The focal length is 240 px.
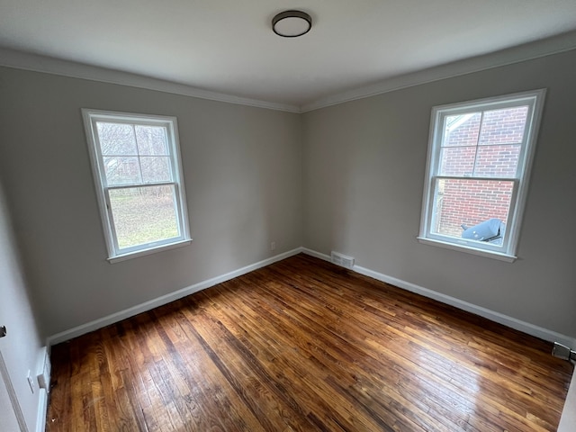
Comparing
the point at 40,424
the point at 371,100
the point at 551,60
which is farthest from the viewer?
the point at 371,100

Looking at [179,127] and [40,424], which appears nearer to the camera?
[40,424]

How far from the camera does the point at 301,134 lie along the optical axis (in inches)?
155

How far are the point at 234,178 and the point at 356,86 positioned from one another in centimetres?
192

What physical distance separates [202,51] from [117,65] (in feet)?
2.72

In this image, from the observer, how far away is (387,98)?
2803mm

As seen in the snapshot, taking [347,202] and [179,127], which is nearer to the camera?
[179,127]

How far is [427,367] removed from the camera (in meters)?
1.88

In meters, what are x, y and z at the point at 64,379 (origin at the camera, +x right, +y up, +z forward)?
(-1.71, -1.25, 1.84)

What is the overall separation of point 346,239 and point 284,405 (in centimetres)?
235

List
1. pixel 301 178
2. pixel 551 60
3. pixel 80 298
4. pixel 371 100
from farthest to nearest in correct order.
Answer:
pixel 301 178 > pixel 371 100 > pixel 80 298 > pixel 551 60

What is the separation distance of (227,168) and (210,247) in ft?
3.43

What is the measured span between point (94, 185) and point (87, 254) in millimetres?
648

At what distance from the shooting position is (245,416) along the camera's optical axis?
5.06ft

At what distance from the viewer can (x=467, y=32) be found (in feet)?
5.64

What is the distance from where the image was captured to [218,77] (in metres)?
2.46

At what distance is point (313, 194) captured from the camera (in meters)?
3.94

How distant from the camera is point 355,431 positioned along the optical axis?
4.71 ft

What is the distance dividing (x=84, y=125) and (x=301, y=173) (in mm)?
2813

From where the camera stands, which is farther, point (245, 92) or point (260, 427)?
point (245, 92)

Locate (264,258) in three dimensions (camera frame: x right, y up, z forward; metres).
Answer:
(-0.38, -0.68, 3.82)

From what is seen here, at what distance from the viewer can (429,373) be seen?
1.83m

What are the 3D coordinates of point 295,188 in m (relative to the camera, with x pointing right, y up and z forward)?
(0.13, 0.46, 4.05)
